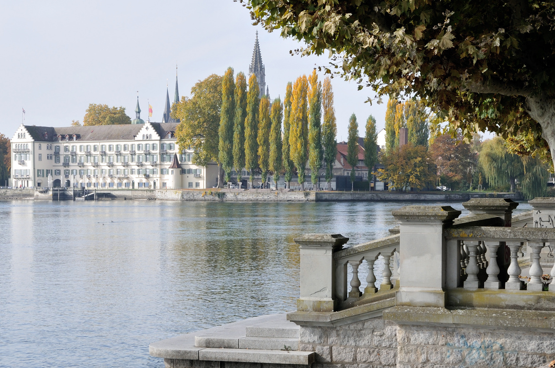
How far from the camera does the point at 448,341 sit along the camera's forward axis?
381 inches

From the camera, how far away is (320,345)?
11166mm

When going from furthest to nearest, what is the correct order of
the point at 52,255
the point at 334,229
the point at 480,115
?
1. the point at 334,229
2. the point at 52,255
3. the point at 480,115

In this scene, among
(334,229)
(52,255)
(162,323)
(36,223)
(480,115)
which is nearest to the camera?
(480,115)

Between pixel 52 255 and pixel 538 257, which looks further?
pixel 52 255

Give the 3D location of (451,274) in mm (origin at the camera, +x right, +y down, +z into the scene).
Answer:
(2121, 1116, 9724)

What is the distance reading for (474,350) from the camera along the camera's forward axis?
377 inches

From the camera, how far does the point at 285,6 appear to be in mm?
11655

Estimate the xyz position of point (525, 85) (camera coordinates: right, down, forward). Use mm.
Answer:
(3588, -1430, 11627)

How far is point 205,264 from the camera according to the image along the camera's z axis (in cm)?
3175

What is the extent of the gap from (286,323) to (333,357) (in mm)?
1908

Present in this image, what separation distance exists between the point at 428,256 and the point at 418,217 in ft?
1.66

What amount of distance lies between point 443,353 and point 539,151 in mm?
14776

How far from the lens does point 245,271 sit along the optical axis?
94.1ft

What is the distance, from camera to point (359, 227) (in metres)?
55.6

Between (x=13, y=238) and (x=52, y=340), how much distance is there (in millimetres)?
34310

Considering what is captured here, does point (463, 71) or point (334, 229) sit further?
point (334, 229)

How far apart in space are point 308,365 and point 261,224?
4951 centimetres

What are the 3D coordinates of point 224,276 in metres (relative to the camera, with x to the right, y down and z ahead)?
(-1.84, 3.23, 27.41)

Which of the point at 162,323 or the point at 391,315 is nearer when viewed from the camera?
the point at 391,315

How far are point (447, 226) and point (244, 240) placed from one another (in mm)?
34571

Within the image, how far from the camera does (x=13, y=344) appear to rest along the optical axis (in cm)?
1597

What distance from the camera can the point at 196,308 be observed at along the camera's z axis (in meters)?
20.4
